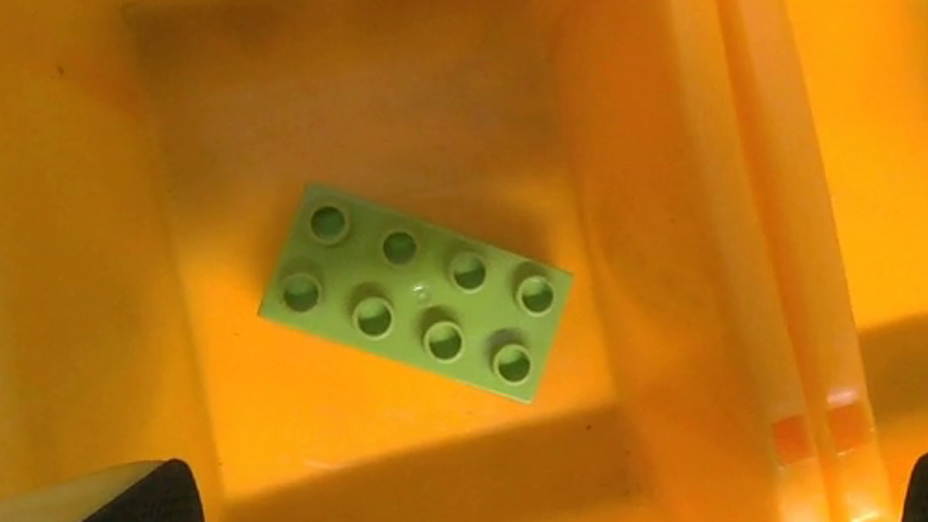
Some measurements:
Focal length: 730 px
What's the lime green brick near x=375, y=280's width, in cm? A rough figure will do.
~3 cm
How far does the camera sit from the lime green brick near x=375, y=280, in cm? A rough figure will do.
~16 cm
